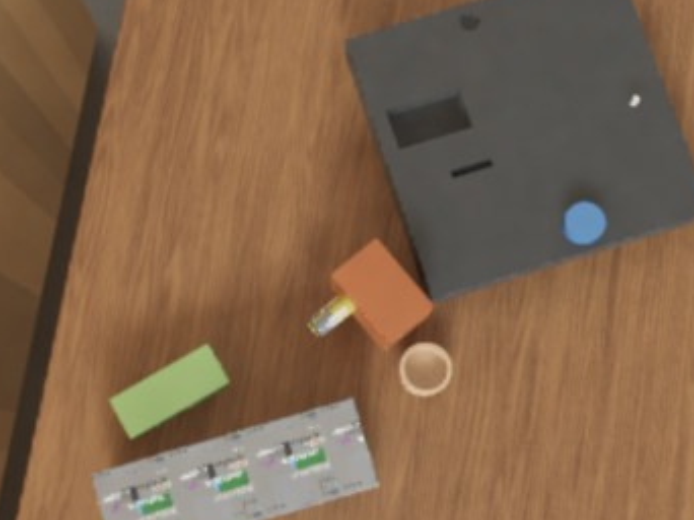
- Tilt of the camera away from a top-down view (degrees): 12
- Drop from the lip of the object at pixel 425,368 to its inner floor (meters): 0.013
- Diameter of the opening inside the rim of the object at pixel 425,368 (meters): 0.031
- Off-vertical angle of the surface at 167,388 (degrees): 90
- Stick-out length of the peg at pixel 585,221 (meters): 0.008
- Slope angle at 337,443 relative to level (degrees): 0
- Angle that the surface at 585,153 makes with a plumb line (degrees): 90
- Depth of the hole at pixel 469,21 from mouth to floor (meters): 0.005
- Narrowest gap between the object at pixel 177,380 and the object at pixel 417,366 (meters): 0.122
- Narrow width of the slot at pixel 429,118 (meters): 0.031
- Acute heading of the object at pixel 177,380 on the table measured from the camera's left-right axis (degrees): 30
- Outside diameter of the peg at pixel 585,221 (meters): 0.029
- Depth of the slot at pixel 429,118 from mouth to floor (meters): 0.014
